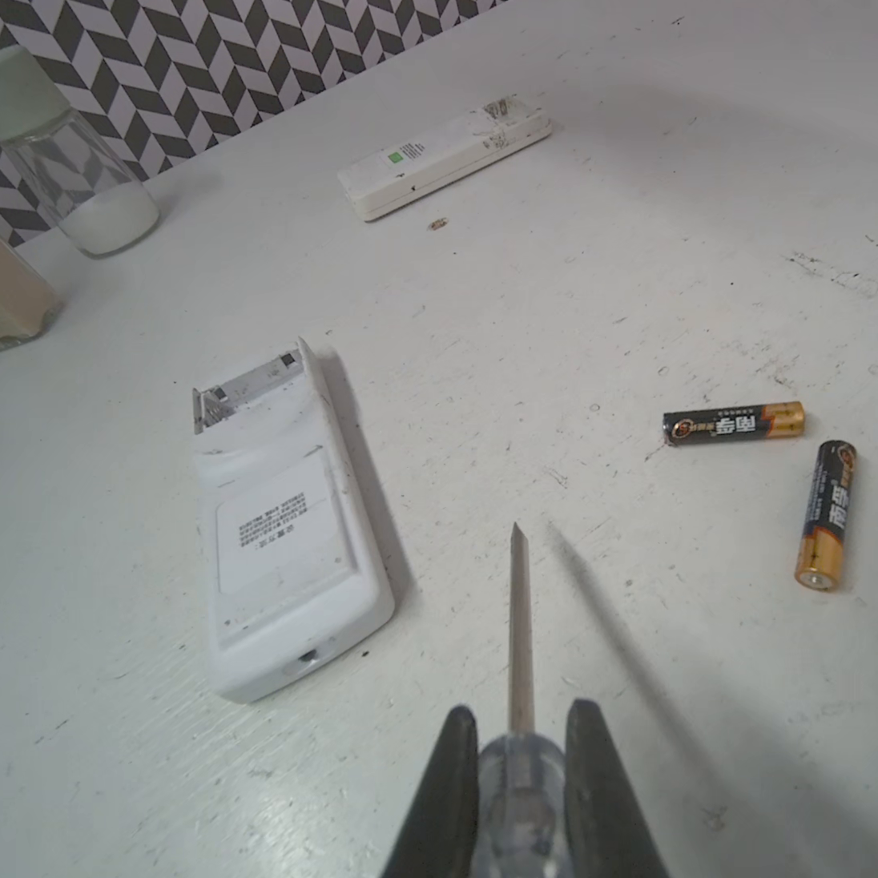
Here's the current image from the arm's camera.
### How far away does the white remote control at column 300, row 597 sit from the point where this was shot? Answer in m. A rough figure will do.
roughly 0.16m

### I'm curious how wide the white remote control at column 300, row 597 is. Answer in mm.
roughly 56mm

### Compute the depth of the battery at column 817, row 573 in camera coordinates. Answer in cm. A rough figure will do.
roughly 14cm

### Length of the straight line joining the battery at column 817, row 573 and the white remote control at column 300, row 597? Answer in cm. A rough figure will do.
roughly 15cm

